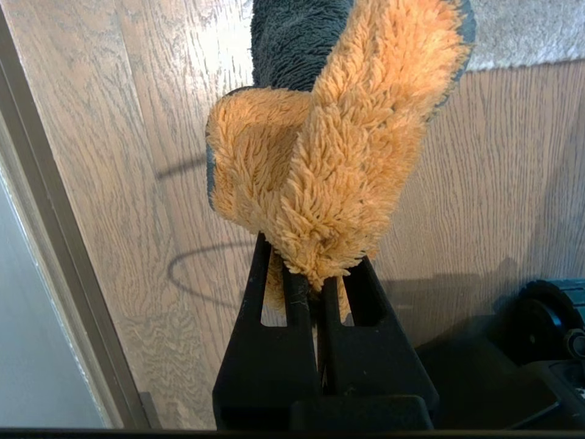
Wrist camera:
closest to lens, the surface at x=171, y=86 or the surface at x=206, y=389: the surface at x=171, y=86
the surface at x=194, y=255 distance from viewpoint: 0.51 m
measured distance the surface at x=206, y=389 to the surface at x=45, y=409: 0.24 m
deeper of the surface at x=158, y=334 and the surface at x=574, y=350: the surface at x=158, y=334
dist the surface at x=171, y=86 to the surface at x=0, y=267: 0.25 m
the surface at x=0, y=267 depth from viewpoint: 0.37 m
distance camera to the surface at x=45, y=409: 0.41 m
